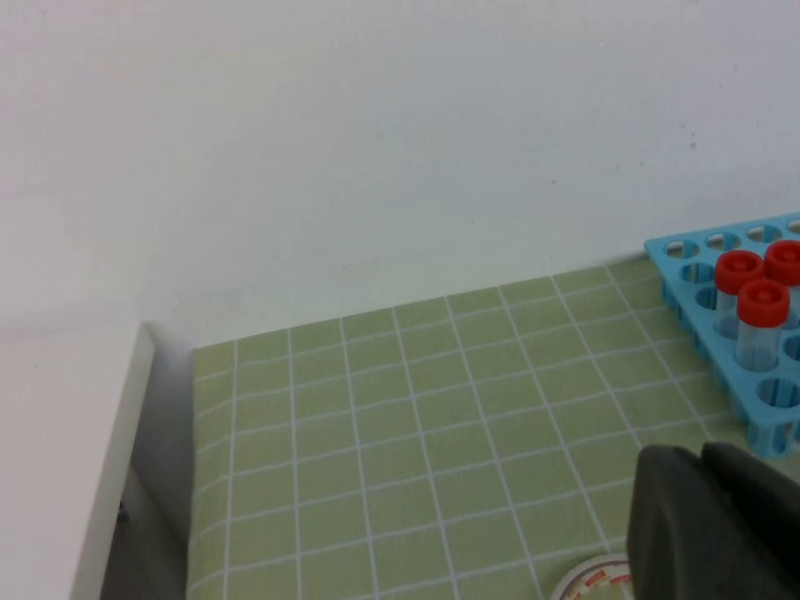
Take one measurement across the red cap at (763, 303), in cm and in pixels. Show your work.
True size ≈ 3.3 cm
Edges: (763, 279), (763, 326)
Apparent size = 326 - 279 = 47 px
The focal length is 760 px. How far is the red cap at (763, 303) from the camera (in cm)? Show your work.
Distance = focal length * true size / apparent size = 760 * 3.3 / 47 = 53.4 cm
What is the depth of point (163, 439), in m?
0.821
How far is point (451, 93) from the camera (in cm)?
62.6
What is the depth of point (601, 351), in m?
0.661
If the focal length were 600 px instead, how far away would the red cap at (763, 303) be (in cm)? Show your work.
Distance = focal length * true size / apparent size = 600 * 3.3 / 47 = 42.1 cm
